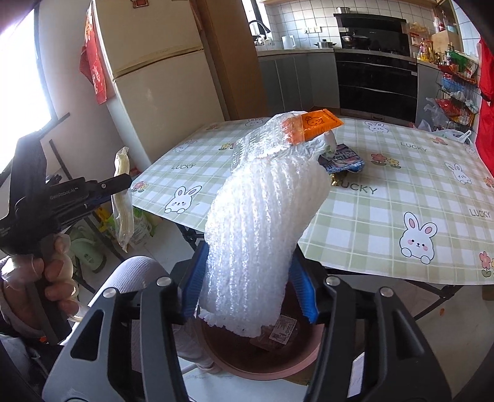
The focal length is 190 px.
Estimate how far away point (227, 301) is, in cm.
9.3
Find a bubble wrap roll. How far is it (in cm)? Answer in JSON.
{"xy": [262, 222], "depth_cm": 10.4}
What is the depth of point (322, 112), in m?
0.350
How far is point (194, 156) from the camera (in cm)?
59.0
